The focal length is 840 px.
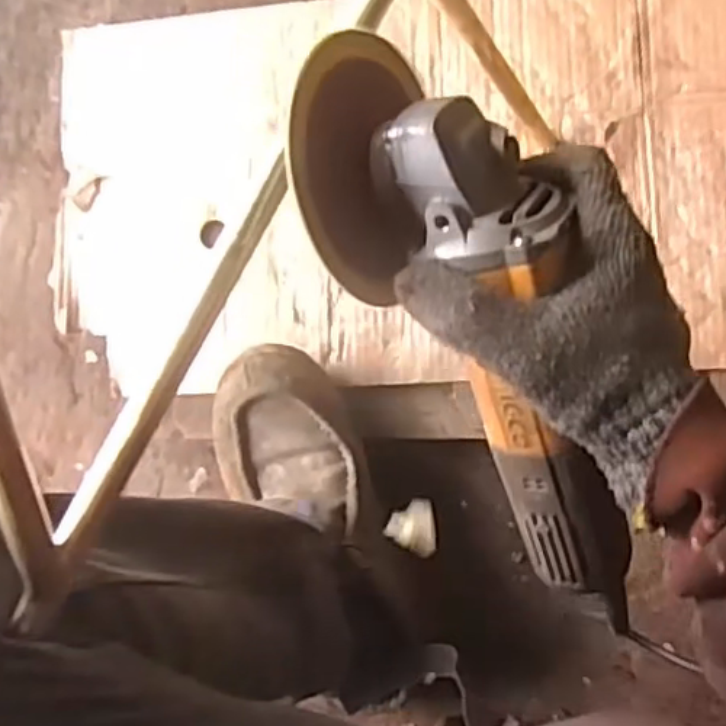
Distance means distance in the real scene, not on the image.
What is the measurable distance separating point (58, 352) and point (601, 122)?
0.518m

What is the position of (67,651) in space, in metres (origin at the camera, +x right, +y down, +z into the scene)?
(-0.117, 0.116, 0.372)

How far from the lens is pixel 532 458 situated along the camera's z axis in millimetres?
399

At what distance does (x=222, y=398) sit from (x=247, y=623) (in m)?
0.191

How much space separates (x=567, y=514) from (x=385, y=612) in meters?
0.233

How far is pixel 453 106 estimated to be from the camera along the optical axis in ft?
1.133

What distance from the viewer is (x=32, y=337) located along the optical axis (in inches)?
32.17

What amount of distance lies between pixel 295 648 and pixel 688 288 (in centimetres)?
38.5

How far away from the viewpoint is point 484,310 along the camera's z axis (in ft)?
1.101

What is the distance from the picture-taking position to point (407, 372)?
674 millimetres

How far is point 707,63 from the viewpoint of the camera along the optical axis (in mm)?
615

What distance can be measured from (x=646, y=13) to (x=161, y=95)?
0.423 m

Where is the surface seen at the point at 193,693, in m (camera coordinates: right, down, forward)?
(-0.070, 0.142, 0.388)

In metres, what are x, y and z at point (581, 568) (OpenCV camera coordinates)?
(0.115, 0.105, 0.428)

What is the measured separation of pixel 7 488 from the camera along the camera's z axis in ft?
1.089

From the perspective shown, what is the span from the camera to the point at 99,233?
76.7 cm

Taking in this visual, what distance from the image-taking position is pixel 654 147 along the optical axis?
63.3 centimetres
